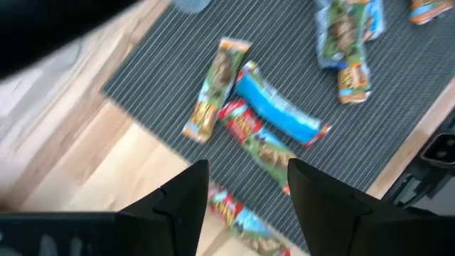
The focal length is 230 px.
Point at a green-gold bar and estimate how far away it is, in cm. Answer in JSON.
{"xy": [216, 89], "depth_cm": 27.9}
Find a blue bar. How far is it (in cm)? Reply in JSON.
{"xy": [280, 113], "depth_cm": 28.3}
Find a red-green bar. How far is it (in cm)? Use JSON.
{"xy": [259, 145], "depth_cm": 28.5}
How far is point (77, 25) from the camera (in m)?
0.292
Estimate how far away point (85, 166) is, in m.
0.294
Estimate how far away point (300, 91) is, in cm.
30.2
